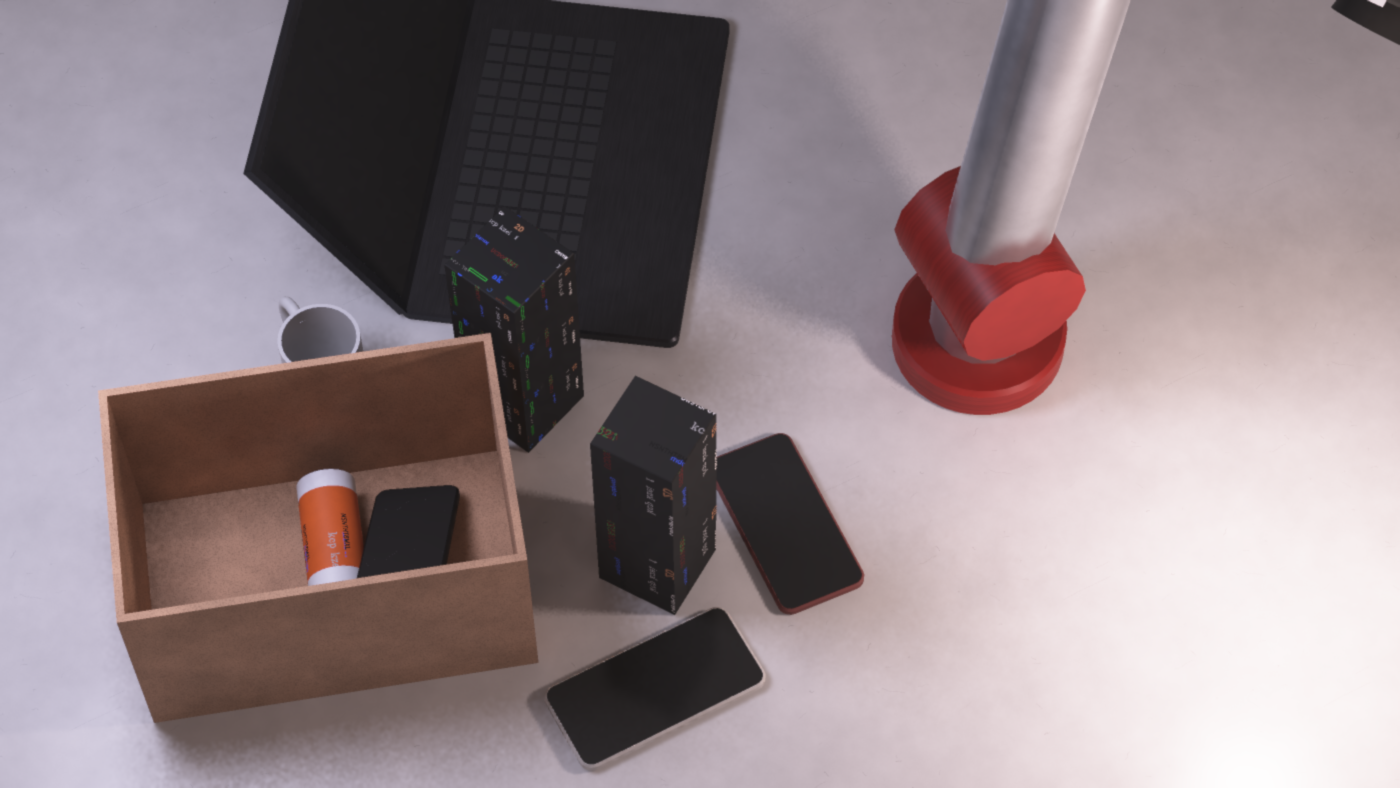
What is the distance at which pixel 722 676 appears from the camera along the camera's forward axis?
7.616ft

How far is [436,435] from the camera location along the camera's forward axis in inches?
94.37

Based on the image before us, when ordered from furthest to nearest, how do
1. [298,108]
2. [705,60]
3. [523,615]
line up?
[705,60]
[298,108]
[523,615]

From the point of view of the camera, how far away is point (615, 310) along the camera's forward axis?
2493 millimetres

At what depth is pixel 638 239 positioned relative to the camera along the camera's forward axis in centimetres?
253.1

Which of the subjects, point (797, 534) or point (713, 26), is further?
point (713, 26)

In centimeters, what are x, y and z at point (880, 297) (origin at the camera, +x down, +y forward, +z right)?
(-8.1, 251.4, 15.2)

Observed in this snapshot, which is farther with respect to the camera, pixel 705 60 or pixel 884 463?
pixel 705 60

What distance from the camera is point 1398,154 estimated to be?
8.494 feet

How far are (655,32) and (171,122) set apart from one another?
431 mm

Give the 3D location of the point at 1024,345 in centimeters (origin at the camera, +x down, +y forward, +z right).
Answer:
(-3.9, 239.5, 26.0)

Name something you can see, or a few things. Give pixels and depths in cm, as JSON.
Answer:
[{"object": "box", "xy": [655, 494], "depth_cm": 220.6}]

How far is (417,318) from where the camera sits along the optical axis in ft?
8.198

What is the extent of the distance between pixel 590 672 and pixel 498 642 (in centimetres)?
7.9

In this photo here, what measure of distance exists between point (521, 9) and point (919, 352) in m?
0.505

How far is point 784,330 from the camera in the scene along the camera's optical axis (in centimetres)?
249.7

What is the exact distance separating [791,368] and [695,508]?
245mm

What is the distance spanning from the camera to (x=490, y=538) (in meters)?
2.391
